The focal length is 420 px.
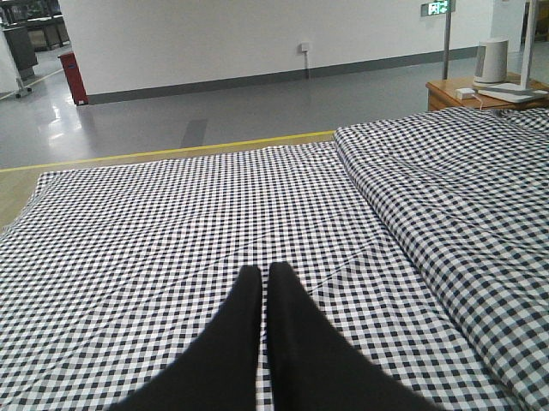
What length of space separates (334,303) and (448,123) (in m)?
0.759

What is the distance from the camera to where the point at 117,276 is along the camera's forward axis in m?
0.910

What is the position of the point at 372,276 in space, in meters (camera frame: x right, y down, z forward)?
(0.205, 0.169, 0.805)

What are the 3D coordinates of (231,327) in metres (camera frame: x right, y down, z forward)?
(-0.007, 0.028, 0.084)

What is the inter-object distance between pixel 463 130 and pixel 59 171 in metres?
1.352

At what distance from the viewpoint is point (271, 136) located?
10.514 feet

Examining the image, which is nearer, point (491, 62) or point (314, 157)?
point (314, 157)

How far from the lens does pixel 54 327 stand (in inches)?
30.97

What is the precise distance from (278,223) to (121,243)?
38.2 cm

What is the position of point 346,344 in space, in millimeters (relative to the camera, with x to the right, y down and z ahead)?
(15, 28, 77)

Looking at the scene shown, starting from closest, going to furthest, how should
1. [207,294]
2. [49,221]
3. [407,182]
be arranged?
[207,294]
[407,182]
[49,221]

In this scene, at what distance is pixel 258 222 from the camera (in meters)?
1.046

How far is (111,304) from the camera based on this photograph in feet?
2.724

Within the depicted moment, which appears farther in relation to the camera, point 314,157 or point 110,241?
point 314,157

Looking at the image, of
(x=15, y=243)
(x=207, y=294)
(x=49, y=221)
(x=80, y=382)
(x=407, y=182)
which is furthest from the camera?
(x=49, y=221)

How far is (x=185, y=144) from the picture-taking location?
129.49 inches

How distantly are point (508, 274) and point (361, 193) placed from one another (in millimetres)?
489

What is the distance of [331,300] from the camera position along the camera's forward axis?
764mm

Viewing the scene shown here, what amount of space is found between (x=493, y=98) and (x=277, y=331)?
1866mm

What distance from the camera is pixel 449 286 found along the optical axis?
68.7 centimetres

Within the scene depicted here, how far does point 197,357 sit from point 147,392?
0.013 meters

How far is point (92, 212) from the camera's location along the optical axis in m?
1.204

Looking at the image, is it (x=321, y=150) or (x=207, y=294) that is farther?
(x=321, y=150)
